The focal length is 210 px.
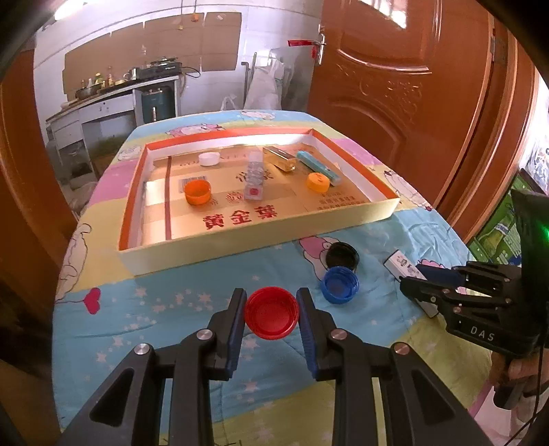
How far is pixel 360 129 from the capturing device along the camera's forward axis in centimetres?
69.1

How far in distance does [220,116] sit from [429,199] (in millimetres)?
648

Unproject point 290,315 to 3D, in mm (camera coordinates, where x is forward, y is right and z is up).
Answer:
(113, 10, -42)

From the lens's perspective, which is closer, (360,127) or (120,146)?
(360,127)

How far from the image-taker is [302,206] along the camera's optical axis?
0.766 feet

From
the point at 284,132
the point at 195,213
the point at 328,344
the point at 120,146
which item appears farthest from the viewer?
the point at 120,146

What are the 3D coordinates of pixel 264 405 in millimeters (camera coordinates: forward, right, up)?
(103, -5, -104)

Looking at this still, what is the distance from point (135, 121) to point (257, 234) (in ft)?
5.514

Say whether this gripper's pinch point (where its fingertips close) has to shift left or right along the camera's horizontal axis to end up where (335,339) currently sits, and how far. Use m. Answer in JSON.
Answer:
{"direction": "right", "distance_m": 0.025}

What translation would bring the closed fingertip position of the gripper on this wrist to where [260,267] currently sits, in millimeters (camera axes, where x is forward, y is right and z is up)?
(44, -10, 11)

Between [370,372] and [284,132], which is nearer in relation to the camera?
[370,372]

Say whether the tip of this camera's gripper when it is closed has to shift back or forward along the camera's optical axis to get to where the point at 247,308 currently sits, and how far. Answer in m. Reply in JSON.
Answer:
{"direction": "back", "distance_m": 0.022}

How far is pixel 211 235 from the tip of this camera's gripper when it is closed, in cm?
6.3

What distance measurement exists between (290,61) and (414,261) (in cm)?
200.2

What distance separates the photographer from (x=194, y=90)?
1.449 meters

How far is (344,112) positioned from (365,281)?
33.10 inches

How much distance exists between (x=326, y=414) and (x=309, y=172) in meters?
0.284

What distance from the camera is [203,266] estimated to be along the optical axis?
16.9 cm

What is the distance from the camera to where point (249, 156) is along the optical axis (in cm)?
25.5

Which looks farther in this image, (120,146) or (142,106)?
(120,146)

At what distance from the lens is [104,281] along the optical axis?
14.0cm

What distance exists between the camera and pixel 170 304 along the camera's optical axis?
0.141 metres

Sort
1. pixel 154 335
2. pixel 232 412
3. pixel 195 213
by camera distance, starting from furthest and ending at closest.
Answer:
pixel 195 213 > pixel 154 335 > pixel 232 412

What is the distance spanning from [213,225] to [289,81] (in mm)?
1680

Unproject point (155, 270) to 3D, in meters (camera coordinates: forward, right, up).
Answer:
(0.156, -0.098, -0.026)

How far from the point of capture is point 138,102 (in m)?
1.067

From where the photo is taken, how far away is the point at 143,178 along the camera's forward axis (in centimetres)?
23.3
